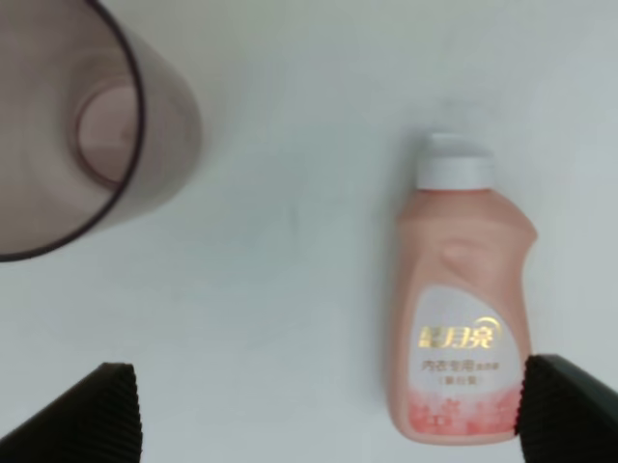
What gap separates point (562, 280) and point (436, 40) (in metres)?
0.108

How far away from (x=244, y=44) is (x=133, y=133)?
55 mm

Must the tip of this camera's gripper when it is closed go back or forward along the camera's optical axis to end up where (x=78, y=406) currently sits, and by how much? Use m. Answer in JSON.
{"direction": "back", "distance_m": 0.025}

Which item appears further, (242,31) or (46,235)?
(242,31)

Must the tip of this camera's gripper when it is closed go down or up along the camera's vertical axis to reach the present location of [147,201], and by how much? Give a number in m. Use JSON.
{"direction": "up", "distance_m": 0.041}

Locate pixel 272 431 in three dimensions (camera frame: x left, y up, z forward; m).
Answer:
(0.017, -0.081, 0.242)

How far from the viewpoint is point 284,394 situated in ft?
0.788

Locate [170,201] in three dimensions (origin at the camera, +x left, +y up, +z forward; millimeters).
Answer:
(57, 13, 232)

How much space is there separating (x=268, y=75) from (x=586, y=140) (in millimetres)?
127

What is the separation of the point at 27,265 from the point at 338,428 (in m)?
0.141

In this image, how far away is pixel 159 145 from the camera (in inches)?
6.99

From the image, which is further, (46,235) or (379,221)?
(379,221)

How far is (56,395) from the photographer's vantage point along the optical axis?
0.782 feet

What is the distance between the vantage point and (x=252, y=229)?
23.4cm

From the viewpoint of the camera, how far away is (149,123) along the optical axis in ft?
0.524

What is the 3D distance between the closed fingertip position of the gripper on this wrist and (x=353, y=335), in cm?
11.6

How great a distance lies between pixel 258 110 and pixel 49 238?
10.2cm

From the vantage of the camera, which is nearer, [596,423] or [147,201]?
[596,423]

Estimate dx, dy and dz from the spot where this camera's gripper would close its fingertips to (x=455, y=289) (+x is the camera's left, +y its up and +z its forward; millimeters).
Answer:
(-44, 11, 74)

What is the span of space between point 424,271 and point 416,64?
0.274 feet

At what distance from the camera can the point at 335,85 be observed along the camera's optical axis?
0.750 ft

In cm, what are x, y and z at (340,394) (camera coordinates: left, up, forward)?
(-1.1, -6.6, 24.1)

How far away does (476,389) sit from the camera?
200 mm

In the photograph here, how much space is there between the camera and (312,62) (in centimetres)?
22.8

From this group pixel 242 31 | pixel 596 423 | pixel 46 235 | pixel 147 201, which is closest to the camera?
pixel 596 423

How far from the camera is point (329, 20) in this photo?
8.91 inches

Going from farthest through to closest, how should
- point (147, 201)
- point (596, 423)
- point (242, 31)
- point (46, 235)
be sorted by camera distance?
point (242, 31) → point (147, 201) → point (46, 235) → point (596, 423)
